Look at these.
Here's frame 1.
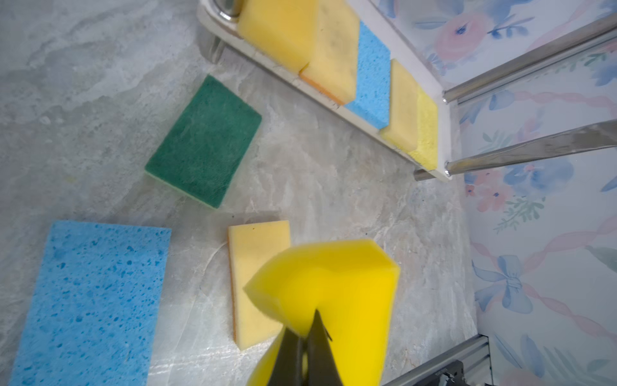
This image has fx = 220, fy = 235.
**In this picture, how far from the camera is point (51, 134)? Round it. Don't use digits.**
seventeen centimetres

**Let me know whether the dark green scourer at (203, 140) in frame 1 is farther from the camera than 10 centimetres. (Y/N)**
Y

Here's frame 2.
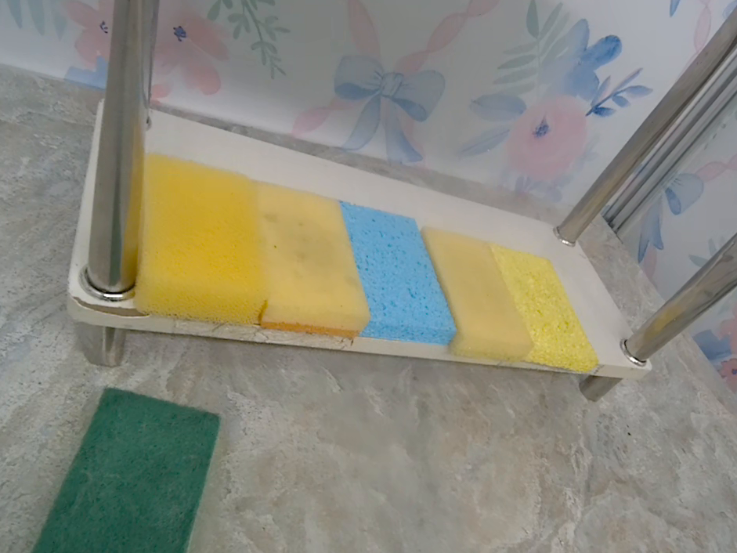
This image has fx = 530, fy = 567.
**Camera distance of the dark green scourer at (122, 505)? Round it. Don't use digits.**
twenty-eight centimetres

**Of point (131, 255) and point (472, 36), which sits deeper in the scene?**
point (472, 36)

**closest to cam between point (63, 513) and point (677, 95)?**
point (63, 513)

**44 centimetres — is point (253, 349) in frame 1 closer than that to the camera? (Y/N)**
Y

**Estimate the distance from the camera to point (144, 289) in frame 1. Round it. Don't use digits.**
eighteen centimetres

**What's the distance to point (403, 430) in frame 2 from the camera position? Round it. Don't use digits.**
forty-one centimetres

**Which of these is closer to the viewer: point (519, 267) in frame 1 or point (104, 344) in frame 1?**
point (104, 344) in frame 1

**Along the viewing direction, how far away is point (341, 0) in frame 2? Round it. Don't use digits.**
fifty-nine centimetres

